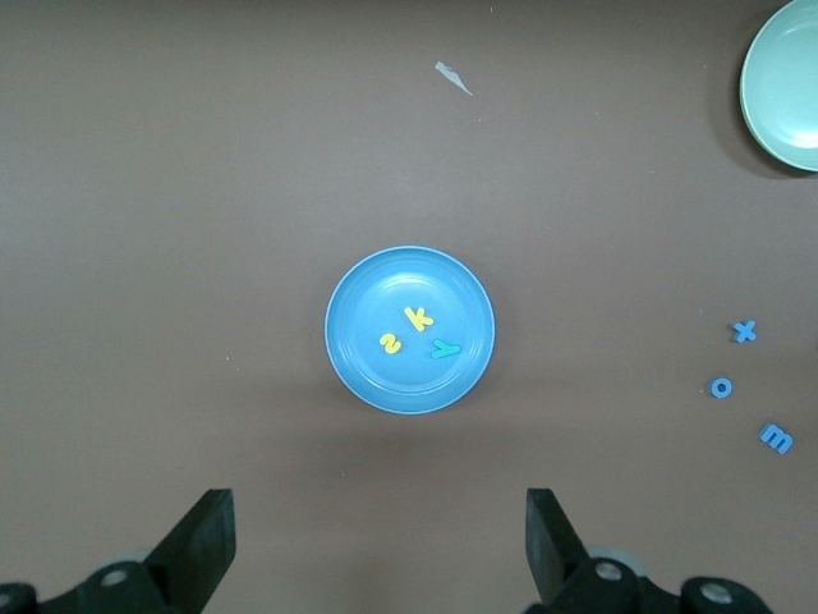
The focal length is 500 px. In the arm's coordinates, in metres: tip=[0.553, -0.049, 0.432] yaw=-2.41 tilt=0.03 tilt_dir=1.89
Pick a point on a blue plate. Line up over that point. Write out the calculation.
Blue plate: pixel (410, 316)
Going straight down, the gripper lands at: (409, 322)
Error right in the image ≈ 0.002 m
Error up in the image ≈ 0.006 m
Image right, in the arm's axes = (cos(yaw), sin(yaw)) = (cos(-2.41), sin(-2.41)) = (-0.744, -0.668)
Image up, in the arm's axes = (-sin(yaw), cos(yaw)) = (0.668, -0.744)
Move = error right × image right + error up × image up = 0.002 × (-0.744, -0.668) + 0.006 × (0.668, -0.744) = (0.003, -0.006) m
Goal = tip + move = (0.553, -0.049) + (0.003, -0.006) = (0.556, -0.055) m
Distance to move = √(0.003² + (-0.006)²) = 0.007 m
Lined up to begin with (within 0.02 m)? 0.007 < 0.02, so yes
